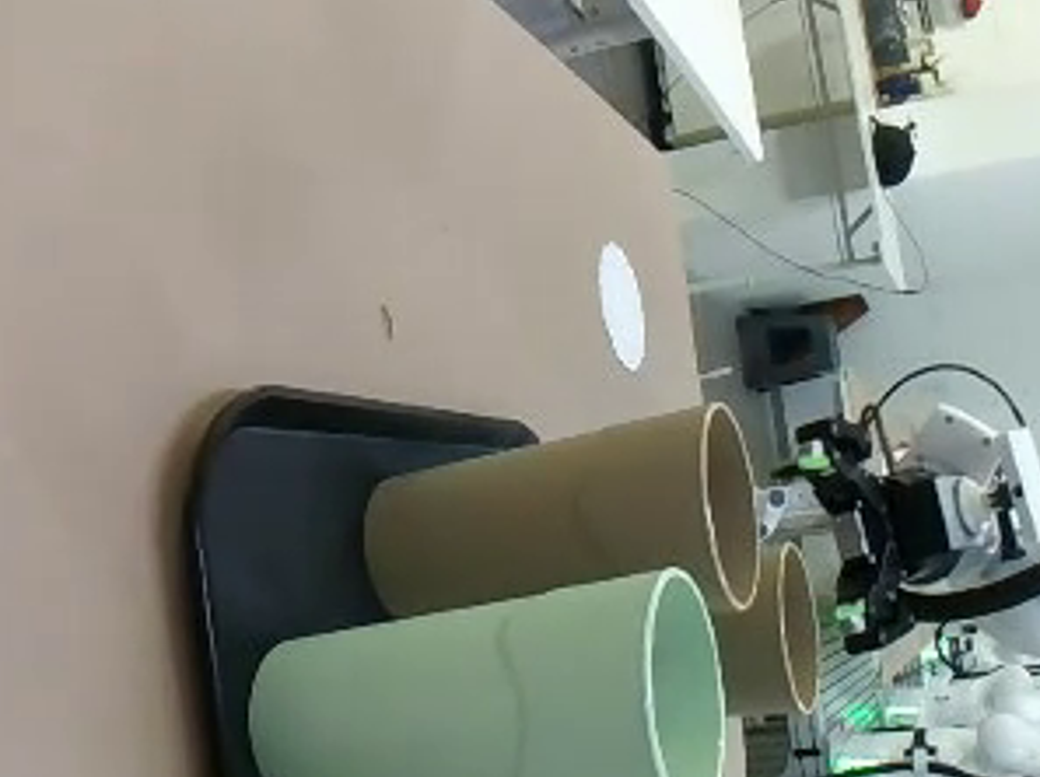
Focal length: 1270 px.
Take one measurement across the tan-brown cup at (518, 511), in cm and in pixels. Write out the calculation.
Real span ≈ 16.4 cm
Edge pixels: (369, 511), (754, 511)
Apparent span = 754 - 369 = 385 px
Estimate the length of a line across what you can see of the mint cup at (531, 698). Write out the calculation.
Real span ≈ 16.9 cm
Edge pixels: (250, 698), (723, 698)
Apparent span = 723 - 250 = 473 px
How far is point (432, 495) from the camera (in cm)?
51.7
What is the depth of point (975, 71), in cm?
438.7
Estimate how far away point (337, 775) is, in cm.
42.8
